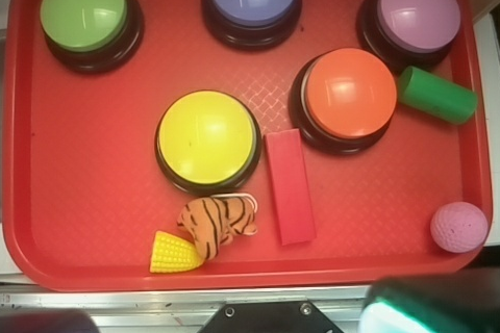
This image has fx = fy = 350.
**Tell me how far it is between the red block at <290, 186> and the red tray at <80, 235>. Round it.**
18 cm

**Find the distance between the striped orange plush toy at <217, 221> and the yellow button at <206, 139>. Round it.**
6 cm

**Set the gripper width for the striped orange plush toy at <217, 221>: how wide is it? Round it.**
4 cm

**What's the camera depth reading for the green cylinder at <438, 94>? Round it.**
27 cm

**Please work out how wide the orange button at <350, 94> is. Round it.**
7 cm

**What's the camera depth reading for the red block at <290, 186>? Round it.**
28 cm

